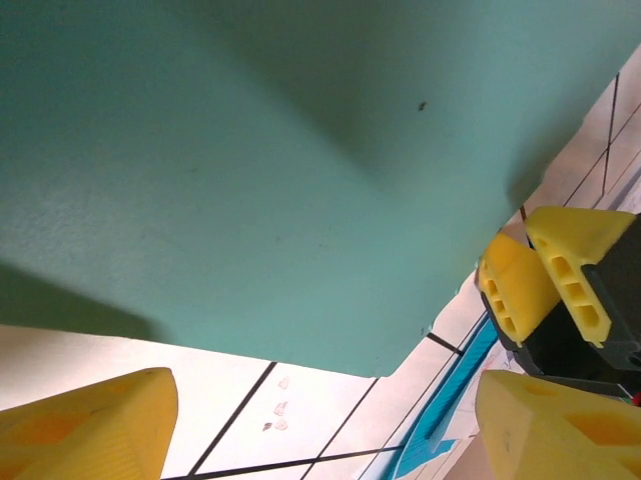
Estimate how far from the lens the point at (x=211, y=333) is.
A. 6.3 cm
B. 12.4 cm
B
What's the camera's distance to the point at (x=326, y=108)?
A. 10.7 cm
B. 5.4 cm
A
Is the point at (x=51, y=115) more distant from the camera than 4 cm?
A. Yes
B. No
A
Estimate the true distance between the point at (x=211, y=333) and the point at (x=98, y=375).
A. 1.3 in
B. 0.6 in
A
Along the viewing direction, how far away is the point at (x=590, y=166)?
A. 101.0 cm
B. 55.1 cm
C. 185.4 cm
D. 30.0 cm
D
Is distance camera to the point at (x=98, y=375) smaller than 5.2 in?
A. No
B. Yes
B
